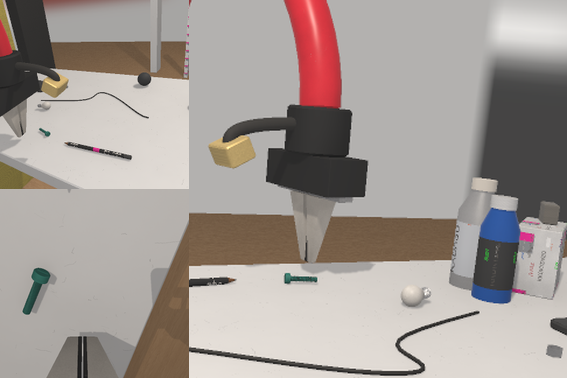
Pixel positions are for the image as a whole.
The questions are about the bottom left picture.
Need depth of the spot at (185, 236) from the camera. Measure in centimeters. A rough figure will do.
Its depth is about 86 cm.
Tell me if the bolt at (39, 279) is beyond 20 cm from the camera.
no
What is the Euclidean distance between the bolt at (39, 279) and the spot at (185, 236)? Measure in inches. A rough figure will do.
approx 34 in
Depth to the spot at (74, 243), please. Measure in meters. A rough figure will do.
The depth is 0.13 m.
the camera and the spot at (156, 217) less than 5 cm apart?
no
